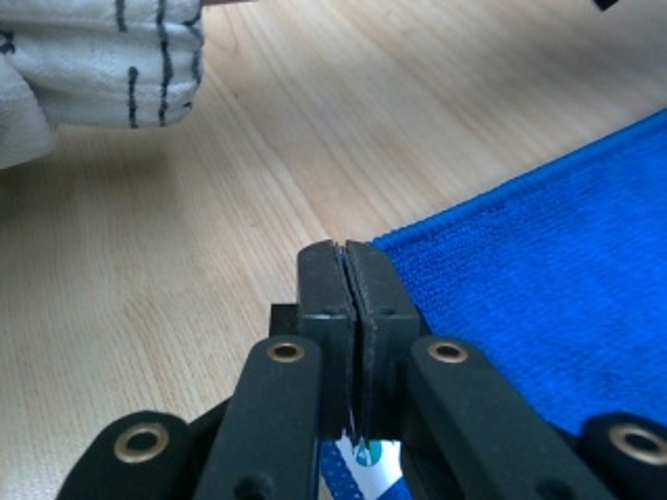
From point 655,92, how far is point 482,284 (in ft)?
0.366

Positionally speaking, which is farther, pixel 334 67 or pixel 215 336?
pixel 334 67

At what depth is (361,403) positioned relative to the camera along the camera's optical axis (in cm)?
8.1

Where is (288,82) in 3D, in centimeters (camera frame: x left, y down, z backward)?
(1.9, -7.0, -18.8)

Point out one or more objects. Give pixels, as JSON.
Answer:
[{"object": "patterned sleeve", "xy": [15, 63]}]

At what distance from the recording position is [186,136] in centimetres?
17.3

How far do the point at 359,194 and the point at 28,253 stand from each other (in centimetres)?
11.5

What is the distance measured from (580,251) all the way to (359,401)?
0.097 meters

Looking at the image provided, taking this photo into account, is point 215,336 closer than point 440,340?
No

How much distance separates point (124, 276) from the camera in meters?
0.142

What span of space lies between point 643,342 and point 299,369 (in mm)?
108

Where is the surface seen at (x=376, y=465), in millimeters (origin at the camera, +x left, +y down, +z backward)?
(-8, 43, -92)

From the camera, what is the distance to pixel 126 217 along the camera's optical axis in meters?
0.154

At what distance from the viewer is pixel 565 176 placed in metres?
0.159

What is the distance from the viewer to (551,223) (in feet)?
0.487

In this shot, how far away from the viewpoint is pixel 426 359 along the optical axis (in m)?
0.069

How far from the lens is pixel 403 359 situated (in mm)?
78

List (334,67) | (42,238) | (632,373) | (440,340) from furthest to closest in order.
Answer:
1. (334,67)
2. (42,238)
3. (632,373)
4. (440,340)
